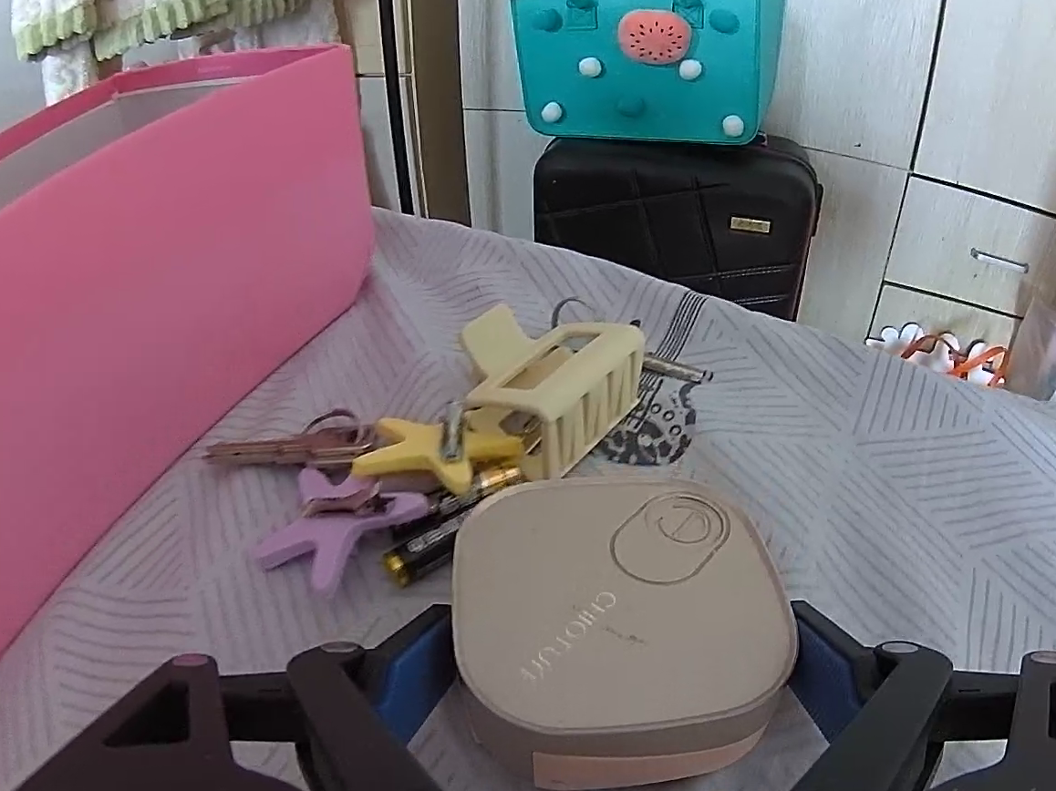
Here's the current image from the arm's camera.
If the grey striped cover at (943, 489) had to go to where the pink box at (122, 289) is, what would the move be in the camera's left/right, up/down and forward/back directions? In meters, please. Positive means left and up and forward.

0.260, 0.062, -0.049

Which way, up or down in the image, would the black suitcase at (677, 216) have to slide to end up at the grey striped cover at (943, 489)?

down

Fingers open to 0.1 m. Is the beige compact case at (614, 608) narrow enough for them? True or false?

true

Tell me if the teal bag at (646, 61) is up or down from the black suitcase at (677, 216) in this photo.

up

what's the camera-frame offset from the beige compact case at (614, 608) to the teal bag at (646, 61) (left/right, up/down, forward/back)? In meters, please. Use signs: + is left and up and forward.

-0.038, 0.501, 0.565

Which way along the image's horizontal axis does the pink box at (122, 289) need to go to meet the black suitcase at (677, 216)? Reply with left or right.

right

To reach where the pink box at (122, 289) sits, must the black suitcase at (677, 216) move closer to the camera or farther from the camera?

closer

